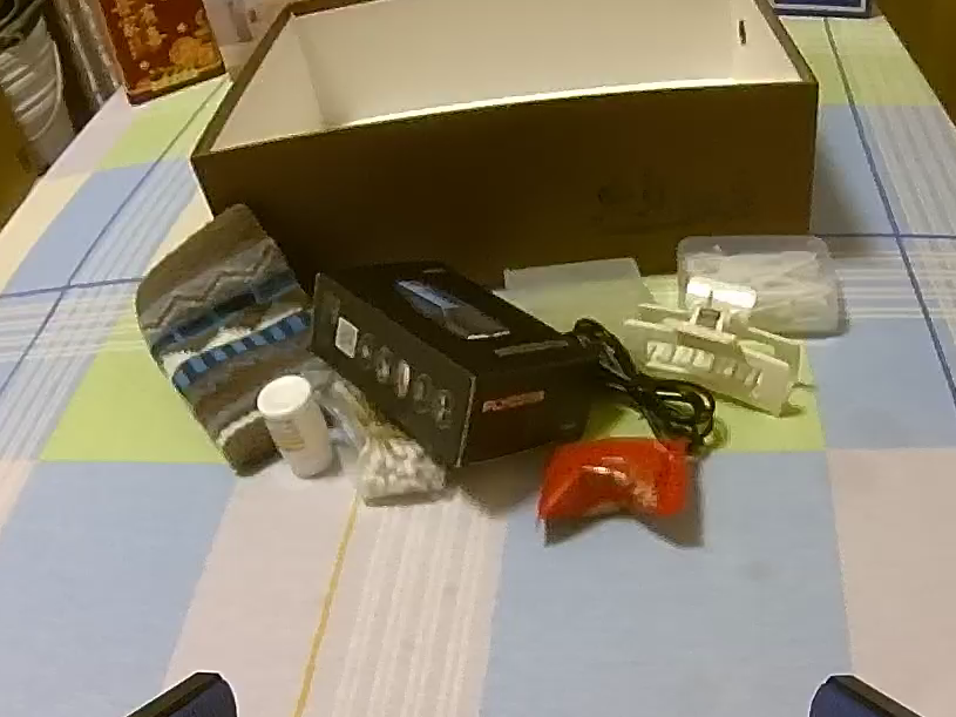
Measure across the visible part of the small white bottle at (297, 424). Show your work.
Physical size ≈ 5.0 cm
Opposite edges: (276, 379), (319, 472)
Apparent size = √((319 - 276)² + (472 - 379)²) = 102 px
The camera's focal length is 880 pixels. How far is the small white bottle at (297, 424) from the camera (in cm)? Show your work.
Distance from the camera = focal length · physical size / apparent size = 880 · 5.0 / 102 = 43.1 cm
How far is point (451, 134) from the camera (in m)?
0.427
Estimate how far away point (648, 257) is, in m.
0.487
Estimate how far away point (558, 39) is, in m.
0.614
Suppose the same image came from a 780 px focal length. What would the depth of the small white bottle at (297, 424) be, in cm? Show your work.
Distance from the camera = focal length · physical size / apparent size = 780 · 5.0 / 102 = 38.2 cm
